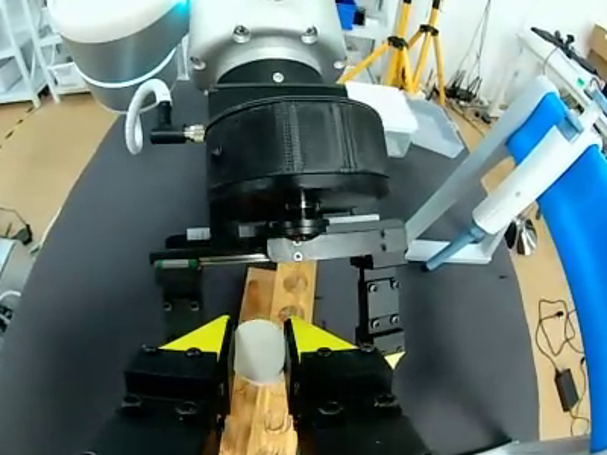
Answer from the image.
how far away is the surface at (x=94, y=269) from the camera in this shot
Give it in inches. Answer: about 13.3 in
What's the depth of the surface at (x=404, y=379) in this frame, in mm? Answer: about 312 mm
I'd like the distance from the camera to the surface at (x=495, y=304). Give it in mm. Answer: about 374 mm
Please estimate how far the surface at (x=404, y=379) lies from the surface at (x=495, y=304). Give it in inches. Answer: about 6.8 in
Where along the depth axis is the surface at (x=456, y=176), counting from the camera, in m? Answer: about 0.297 m
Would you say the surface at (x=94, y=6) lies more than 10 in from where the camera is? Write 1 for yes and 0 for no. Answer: 0
